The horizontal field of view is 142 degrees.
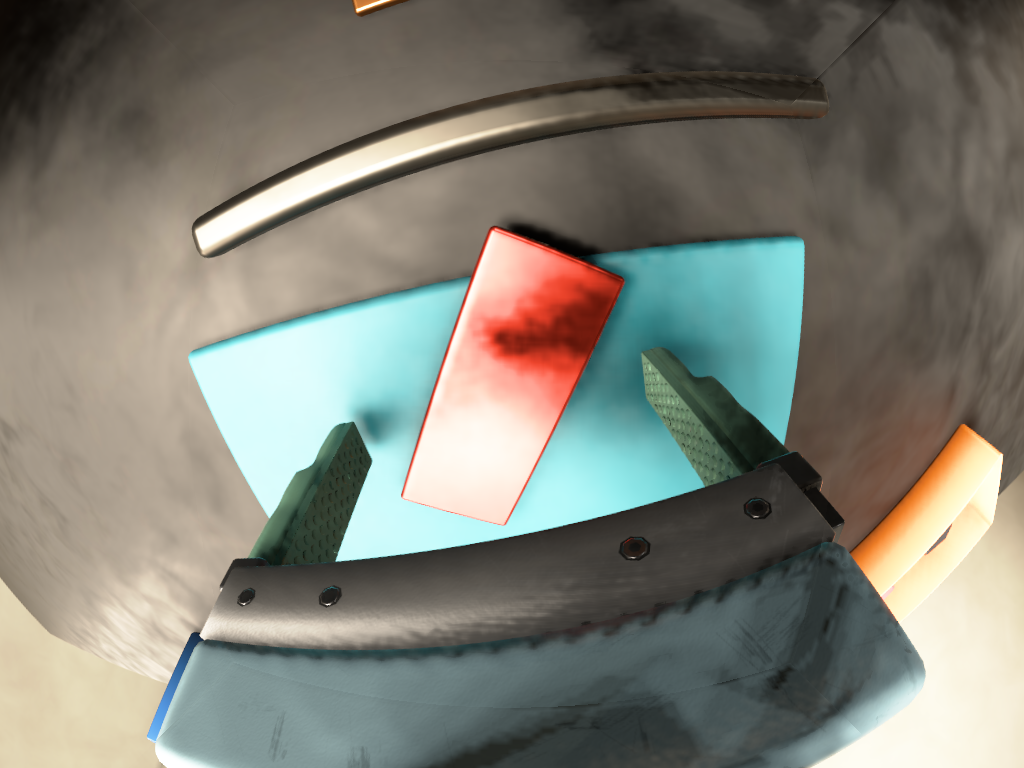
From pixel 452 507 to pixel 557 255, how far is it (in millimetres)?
114

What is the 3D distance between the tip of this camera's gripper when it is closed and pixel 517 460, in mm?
26

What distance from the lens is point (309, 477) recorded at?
0.390 ft

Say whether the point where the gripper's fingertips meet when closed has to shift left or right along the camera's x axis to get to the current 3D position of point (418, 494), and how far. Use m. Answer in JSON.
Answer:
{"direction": "left", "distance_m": 0.035}

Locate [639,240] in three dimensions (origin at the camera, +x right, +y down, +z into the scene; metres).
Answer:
(0.048, -0.054, 0.145)

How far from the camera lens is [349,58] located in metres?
0.11

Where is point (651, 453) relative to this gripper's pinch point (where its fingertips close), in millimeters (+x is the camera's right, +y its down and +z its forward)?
(68, 22, 25)

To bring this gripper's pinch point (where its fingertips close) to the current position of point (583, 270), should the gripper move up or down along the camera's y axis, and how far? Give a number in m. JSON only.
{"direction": "up", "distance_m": 0.048}

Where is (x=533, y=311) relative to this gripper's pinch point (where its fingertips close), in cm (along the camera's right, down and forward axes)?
(1.2, -3.4, -1.4)

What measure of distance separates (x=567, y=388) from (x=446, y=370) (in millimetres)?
45

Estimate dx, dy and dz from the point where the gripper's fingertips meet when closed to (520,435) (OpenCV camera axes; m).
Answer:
(0.008, 0.010, 0.007)

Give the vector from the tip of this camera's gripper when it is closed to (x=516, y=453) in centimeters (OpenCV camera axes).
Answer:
(0.7, 1.8, 1.1)

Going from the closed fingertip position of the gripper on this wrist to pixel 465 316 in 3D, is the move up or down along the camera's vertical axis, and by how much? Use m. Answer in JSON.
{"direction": "up", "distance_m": 0.033}

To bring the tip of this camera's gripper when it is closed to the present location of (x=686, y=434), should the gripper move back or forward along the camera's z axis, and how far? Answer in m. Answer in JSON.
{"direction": "back", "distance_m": 0.040}

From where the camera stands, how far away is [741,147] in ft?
0.42

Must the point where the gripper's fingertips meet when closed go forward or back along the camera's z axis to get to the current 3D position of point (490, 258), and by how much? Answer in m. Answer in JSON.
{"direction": "back", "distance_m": 0.022}

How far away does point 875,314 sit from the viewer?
0.525 ft

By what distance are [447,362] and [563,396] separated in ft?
0.15

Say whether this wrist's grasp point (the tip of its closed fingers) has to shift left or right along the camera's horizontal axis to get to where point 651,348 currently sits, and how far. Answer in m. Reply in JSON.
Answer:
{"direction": "right", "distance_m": 0.060}

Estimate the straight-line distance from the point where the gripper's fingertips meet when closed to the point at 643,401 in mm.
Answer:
61
